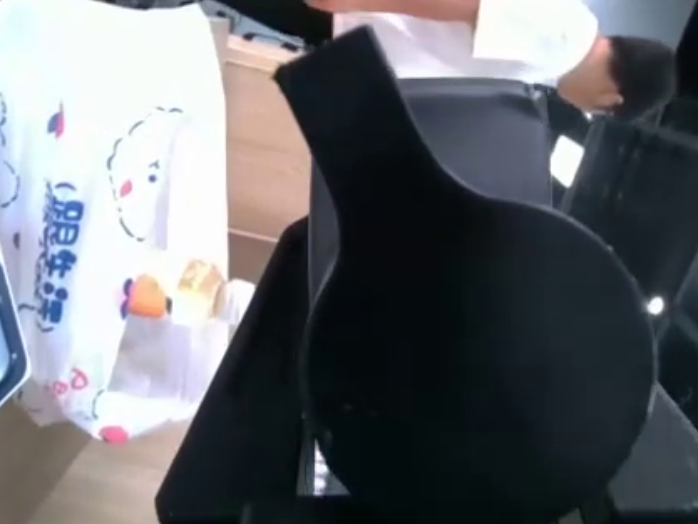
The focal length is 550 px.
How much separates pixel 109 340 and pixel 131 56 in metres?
0.199

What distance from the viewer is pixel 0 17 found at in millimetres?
336

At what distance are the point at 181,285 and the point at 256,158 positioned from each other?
474 mm

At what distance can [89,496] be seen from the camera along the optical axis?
56.4 cm

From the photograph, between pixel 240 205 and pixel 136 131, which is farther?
pixel 240 205

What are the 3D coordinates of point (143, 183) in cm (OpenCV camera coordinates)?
(-13.9, -5.3, 37.0)

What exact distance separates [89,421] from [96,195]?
0.177m

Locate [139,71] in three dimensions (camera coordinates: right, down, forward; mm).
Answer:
(-137, -126, 360)

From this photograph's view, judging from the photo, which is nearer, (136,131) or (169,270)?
(136,131)

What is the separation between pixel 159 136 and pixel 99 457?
41.0 centimetres

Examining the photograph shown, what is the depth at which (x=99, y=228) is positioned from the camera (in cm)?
36.7

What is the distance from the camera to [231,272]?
92.6 cm

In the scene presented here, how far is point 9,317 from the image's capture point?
33.8cm

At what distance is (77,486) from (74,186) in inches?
14.51

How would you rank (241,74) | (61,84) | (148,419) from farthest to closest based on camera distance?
1. (241,74)
2. (148,419)
3. (61,84)

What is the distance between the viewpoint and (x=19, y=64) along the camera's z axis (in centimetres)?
33.4

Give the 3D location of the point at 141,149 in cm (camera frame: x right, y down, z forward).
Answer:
(-13.7, -7.4, 36.2)

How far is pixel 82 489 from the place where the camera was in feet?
1.860

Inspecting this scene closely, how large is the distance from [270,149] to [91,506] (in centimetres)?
56.1

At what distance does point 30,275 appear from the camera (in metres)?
0.381

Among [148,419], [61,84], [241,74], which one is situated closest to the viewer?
[61,84]

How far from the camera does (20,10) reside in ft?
1.116

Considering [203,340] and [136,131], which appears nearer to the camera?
[136,131]
